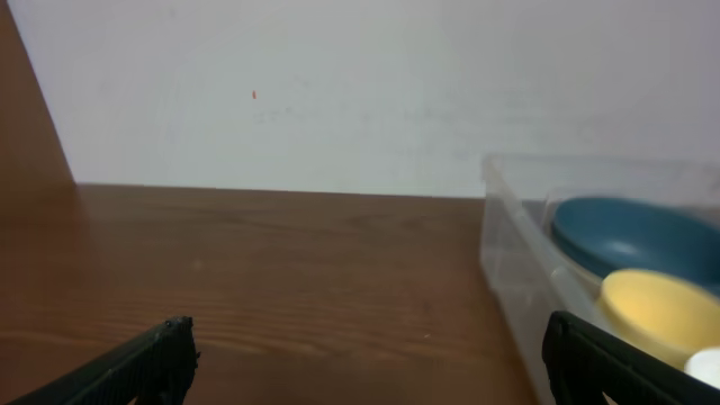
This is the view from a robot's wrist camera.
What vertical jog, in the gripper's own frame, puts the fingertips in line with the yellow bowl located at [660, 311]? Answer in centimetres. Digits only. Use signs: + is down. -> 10
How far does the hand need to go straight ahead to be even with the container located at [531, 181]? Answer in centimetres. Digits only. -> 33
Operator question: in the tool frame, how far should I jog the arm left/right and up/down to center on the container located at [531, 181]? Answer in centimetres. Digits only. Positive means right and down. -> (20, 10)
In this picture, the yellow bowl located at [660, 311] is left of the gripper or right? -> right
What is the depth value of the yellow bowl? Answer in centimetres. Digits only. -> 25
